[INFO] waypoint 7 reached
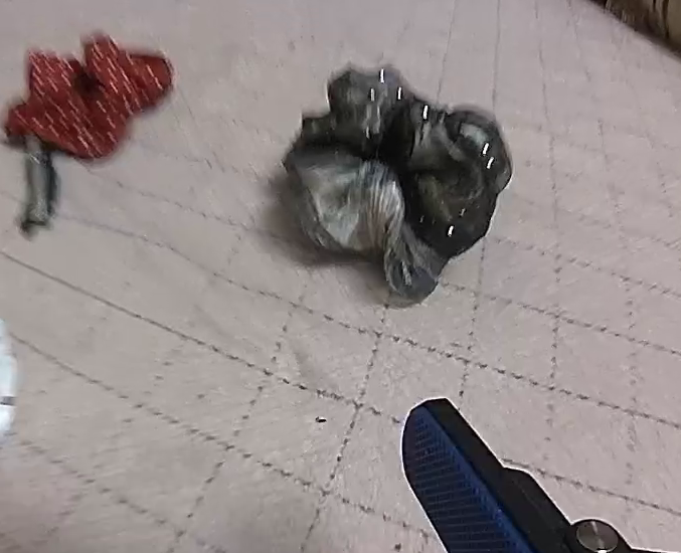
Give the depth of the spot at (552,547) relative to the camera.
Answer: 78 mm
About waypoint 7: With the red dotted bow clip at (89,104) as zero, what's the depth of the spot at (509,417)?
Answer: -80 mm
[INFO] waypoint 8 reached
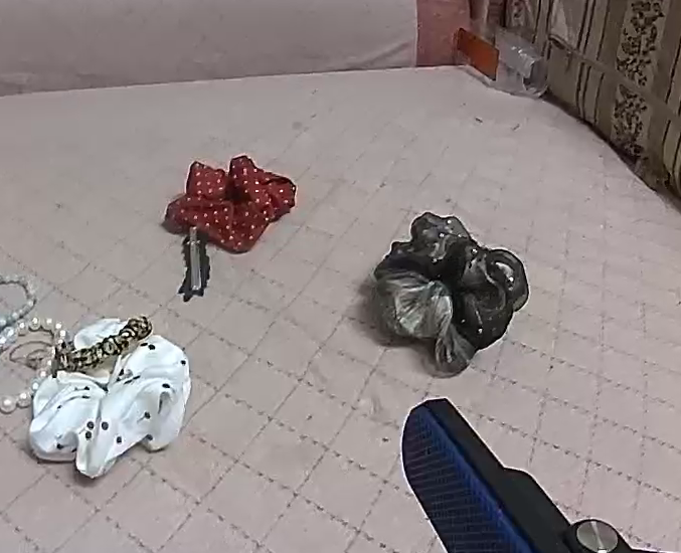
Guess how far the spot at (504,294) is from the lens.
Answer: 354 mm
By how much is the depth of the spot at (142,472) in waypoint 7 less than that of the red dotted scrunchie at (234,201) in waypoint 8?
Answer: 266 mm
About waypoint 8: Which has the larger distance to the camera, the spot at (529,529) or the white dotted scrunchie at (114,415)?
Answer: The white dotted scrunchie at (114,415)
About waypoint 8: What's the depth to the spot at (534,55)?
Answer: 738 mm
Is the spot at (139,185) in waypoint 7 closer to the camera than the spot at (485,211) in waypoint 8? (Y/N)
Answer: Y
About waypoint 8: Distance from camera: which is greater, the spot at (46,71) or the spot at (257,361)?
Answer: The spot at (46,71)
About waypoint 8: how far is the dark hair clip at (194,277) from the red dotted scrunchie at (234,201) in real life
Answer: 75 mm
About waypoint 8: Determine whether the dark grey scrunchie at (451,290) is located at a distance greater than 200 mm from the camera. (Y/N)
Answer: Y
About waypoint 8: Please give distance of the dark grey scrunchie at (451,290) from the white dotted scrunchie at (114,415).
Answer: 211 mm
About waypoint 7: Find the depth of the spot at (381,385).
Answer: 220 mm
